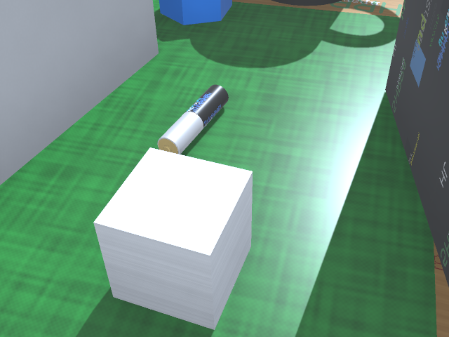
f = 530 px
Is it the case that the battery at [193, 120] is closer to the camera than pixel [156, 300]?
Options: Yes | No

No

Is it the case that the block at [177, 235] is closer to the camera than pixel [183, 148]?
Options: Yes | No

Yes

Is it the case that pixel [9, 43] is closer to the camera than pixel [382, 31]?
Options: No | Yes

Yes

